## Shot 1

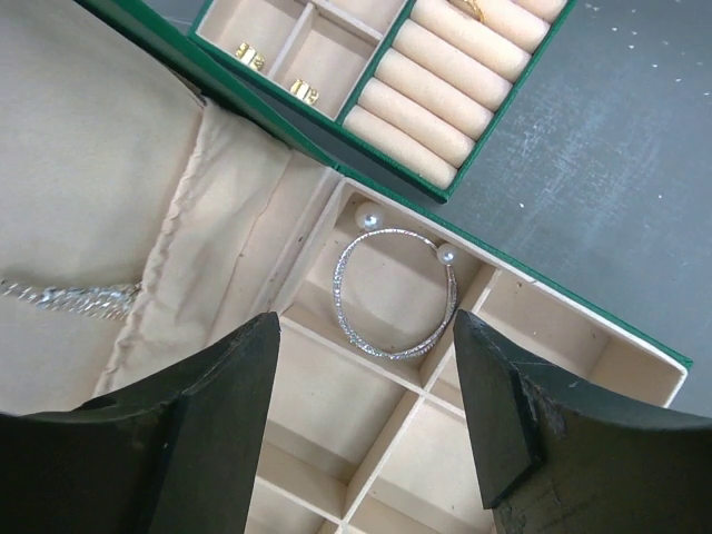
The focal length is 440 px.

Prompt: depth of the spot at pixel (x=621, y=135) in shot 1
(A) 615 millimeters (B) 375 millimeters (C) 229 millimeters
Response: C

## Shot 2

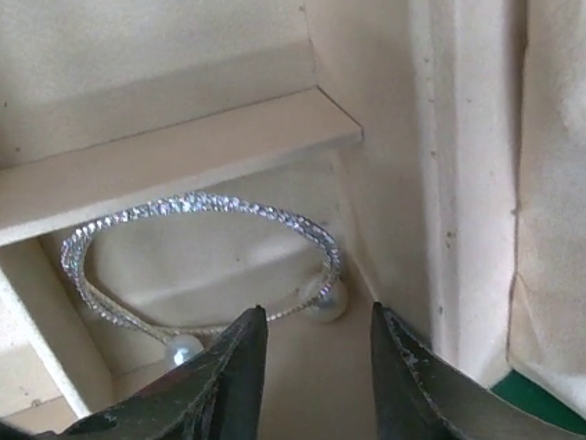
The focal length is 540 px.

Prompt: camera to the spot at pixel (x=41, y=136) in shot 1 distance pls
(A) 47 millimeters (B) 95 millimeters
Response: B

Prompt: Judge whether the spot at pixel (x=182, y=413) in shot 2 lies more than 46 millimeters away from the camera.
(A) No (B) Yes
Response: B

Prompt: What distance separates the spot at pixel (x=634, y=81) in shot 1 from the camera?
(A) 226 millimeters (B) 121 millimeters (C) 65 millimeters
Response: A

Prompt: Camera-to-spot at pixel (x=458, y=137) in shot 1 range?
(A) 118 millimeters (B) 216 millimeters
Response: B

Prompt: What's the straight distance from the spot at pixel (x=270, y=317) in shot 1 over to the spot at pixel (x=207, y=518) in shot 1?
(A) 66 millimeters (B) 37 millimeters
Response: A

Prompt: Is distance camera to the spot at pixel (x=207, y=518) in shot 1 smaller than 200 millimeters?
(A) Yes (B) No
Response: A

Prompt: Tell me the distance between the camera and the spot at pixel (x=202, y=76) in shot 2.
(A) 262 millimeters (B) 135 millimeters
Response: B

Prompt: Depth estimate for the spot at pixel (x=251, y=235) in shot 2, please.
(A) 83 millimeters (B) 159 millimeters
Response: B

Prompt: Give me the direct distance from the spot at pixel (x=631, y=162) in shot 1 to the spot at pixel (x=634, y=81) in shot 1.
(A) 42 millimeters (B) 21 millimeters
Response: A

